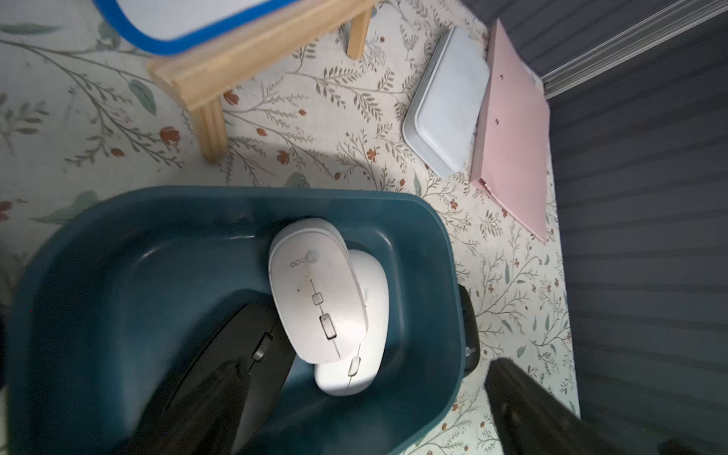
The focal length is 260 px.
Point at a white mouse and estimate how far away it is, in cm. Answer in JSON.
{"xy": [314, 286], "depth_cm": 16.7}
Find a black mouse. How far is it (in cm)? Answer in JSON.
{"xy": [251, 342], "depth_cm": 16.4}
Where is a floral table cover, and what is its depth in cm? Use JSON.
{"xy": [97, 138], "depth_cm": 15.4}
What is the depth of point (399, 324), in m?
0.253
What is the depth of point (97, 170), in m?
0.152
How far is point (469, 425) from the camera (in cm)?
30.0
